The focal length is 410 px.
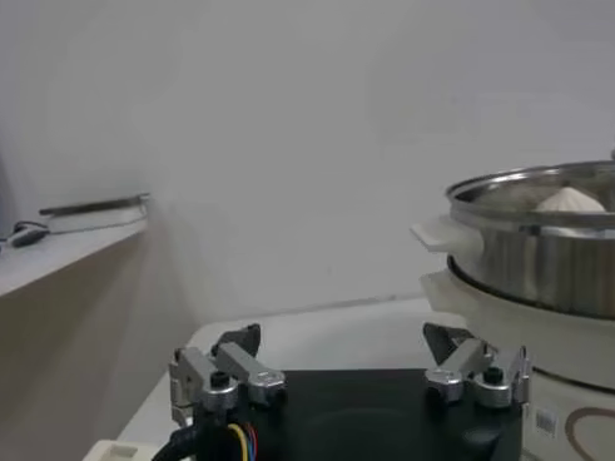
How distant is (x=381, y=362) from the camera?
54.7 cm

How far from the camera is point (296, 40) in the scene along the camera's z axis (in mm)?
658

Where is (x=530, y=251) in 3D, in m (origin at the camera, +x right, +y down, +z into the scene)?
(0.161, 0.015, 0.293)

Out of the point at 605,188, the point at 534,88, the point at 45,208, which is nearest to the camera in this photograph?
the point at 605,188

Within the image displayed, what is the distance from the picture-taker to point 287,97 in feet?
2.222

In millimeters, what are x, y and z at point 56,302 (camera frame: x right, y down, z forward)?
(-474, 137, 788)

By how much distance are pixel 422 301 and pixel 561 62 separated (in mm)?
436

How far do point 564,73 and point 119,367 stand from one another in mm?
937

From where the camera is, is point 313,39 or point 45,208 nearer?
point 313,39

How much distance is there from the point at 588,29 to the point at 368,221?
0.440 m

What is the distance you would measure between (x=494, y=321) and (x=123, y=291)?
663 mm

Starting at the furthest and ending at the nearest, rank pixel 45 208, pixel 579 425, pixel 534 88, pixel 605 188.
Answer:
pixel 45 208 > pixel 534 88 > pixel 605 188 > pixel 579 425

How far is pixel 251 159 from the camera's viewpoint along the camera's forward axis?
2.311 ft

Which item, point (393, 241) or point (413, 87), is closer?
point (413, 87)

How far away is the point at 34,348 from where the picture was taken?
81.1cm

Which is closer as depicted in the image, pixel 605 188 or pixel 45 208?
pixel 605 188

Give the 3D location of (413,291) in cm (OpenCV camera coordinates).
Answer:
(18.9, 10.8, 72.7)

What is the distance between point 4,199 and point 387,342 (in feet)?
2.351

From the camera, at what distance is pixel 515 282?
31.0 centimetres

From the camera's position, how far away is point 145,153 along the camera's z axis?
718mm

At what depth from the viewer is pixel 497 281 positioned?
32.5 centimetres

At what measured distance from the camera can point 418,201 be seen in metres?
0.693

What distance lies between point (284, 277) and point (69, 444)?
58.5 cm
